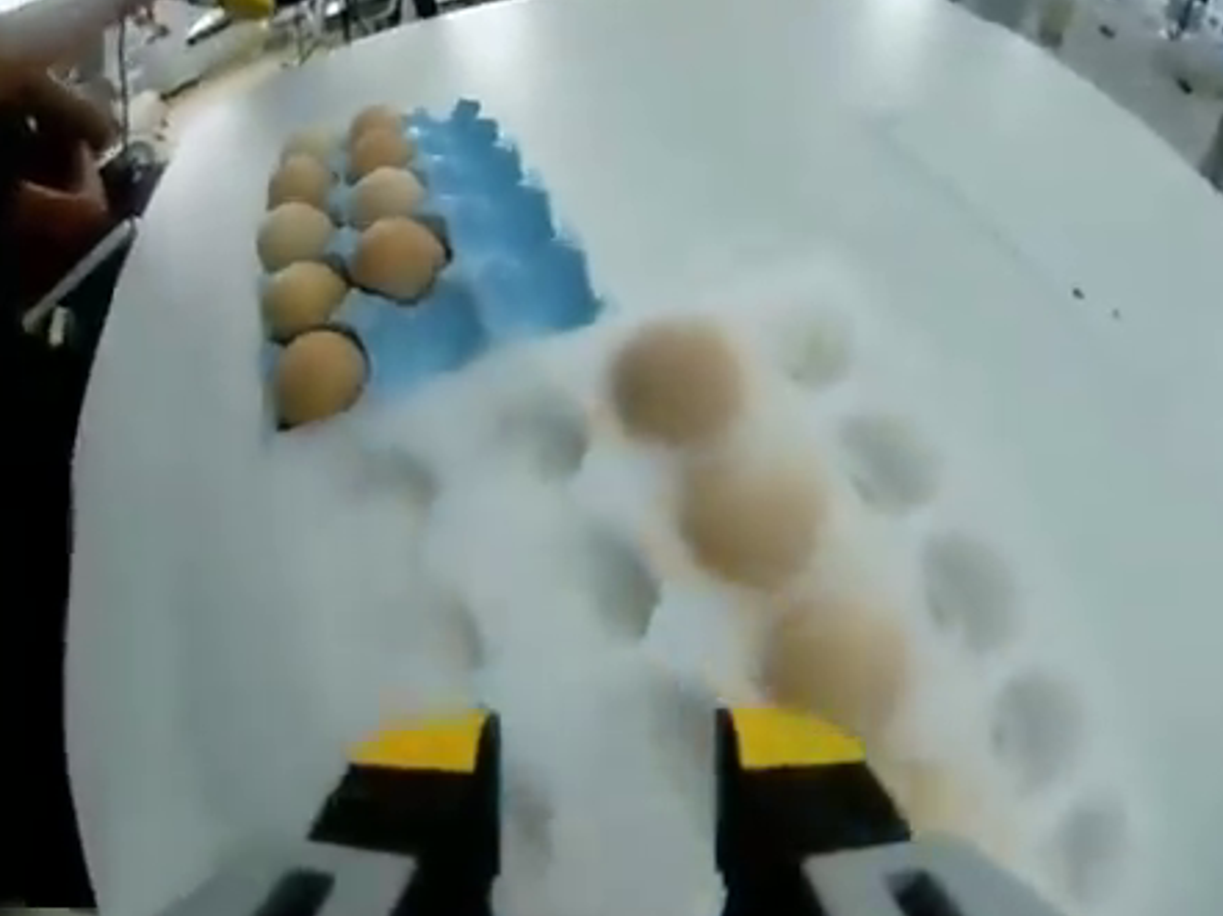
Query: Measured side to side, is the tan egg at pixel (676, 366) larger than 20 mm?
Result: yes
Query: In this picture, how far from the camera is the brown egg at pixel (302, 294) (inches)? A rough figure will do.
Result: approx. 8 in
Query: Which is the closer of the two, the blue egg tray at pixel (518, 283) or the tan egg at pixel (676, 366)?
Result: the tan egg
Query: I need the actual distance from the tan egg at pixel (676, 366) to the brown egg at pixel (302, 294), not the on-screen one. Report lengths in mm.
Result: approx. 149 mm
